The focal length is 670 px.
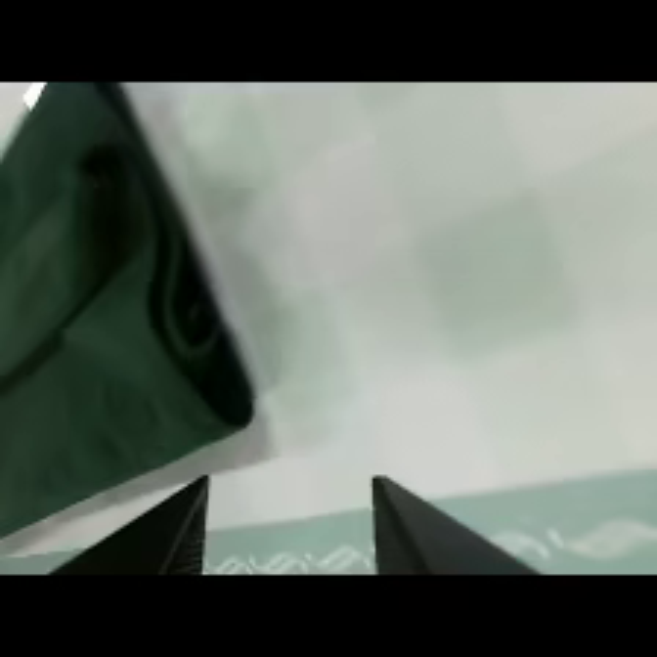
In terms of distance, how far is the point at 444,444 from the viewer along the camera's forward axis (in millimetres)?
224

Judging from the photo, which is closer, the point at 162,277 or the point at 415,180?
the point at 415,180

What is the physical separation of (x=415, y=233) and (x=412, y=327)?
30 millimetres

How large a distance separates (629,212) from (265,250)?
12.5 cm

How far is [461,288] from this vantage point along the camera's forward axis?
0.675ft

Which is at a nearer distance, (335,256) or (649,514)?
(649,514)

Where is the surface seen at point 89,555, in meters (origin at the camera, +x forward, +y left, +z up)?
(0.139, 0.040, -0.039)

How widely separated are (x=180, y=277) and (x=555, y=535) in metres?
0.166

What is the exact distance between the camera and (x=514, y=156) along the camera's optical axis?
0.612ft

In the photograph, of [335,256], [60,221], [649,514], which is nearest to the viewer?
[649,514]

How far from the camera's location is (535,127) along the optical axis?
182 mm

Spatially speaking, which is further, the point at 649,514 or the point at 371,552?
the point at 371,552

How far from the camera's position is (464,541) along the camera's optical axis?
5.79 inches

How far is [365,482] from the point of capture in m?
0.252

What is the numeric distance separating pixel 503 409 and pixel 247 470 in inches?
4.94

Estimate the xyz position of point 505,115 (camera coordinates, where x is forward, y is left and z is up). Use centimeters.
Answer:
(18.6, -6.1, 6.9)

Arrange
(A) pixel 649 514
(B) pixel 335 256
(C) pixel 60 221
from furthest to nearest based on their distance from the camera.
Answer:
(C) pixel 60 221 > (B) pixel 335 256 > (A) pixel 649 514

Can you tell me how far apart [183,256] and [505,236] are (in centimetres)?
13.1

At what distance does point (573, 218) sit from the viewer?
181mm

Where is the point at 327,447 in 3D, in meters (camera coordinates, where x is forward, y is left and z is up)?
(0.259, -0.016, -0.031)

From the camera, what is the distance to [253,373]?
0.904 feet

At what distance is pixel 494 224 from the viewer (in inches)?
7.67

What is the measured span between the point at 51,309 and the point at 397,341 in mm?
179
